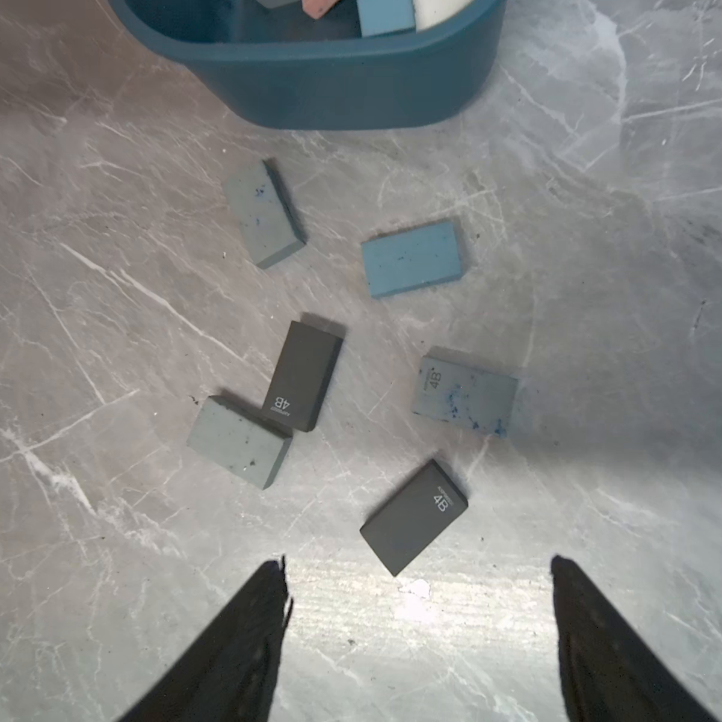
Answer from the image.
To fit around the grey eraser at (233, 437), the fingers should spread 2.5 centimetres.
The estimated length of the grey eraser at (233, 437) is 4.7 centimetres.
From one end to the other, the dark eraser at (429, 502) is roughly 4.6 centimetres.
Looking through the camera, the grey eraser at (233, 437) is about 19.2 centimetres away.
